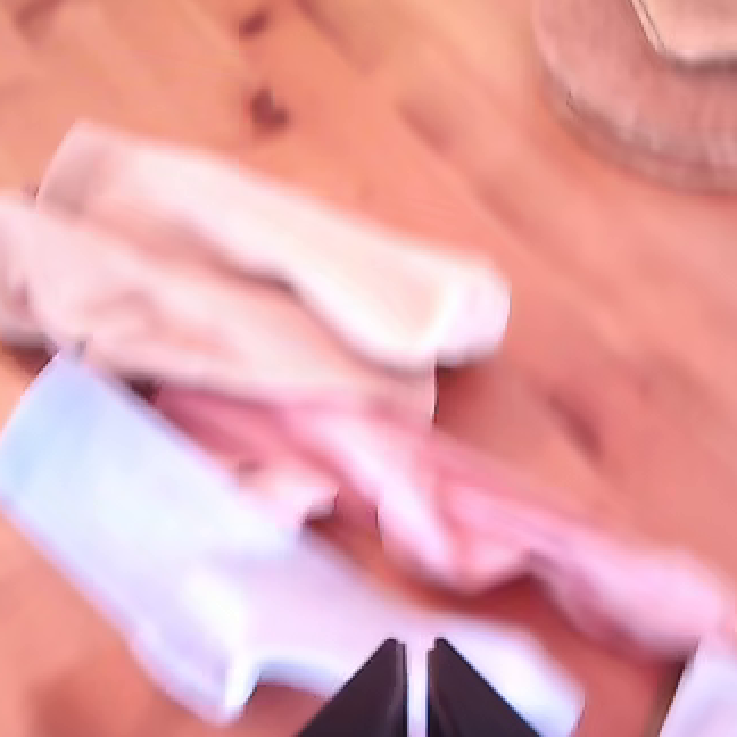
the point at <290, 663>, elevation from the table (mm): 32
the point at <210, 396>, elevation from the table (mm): 17
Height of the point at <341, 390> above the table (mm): 24
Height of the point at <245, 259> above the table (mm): 27
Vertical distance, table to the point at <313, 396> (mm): 22
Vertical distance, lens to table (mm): 351
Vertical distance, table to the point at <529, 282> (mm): 0
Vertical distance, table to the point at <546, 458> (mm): 0
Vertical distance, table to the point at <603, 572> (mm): 33
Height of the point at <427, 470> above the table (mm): 19
